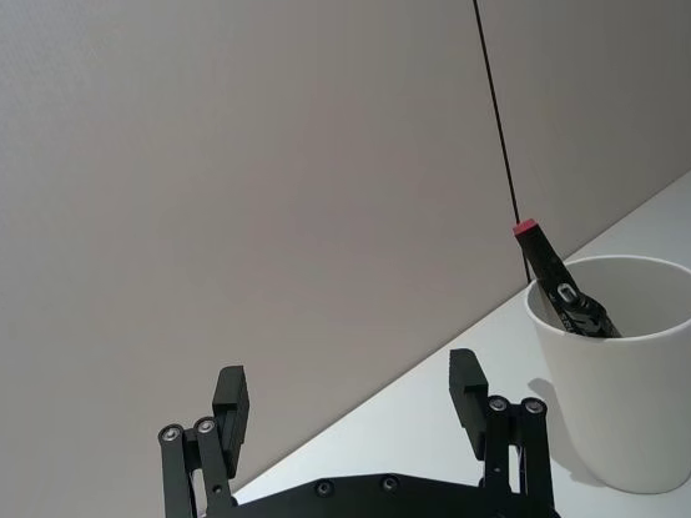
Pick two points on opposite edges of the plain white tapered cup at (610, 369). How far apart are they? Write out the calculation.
Actual size ≈ 13.2 cm
Edges: (599, 478), (622, 256)
Size in the image = √((622 - 599)² + (478 - 256)²) = 223 px
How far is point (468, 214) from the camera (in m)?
0.462
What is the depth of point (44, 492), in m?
0.298
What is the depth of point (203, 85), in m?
0.326
